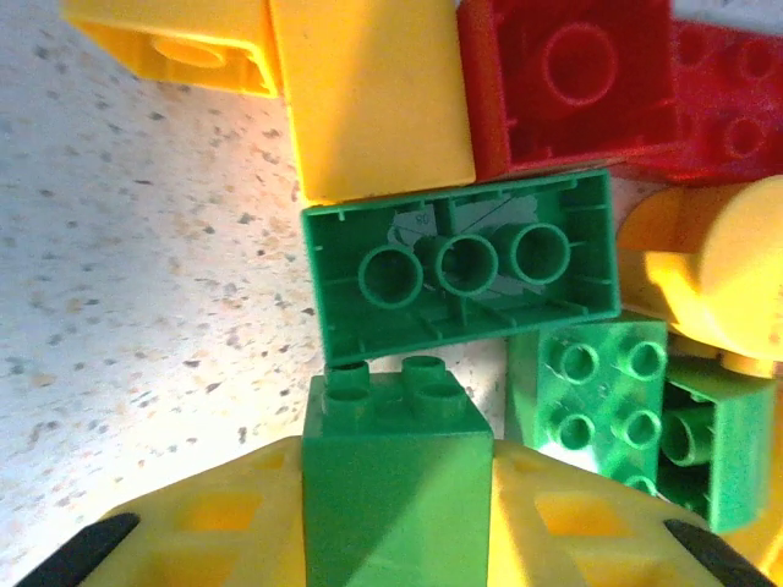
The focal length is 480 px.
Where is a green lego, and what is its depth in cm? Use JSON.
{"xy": [399, 471], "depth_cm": 8.1}
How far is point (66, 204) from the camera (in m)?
0.107
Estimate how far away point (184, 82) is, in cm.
10.4
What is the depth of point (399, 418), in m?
0.086
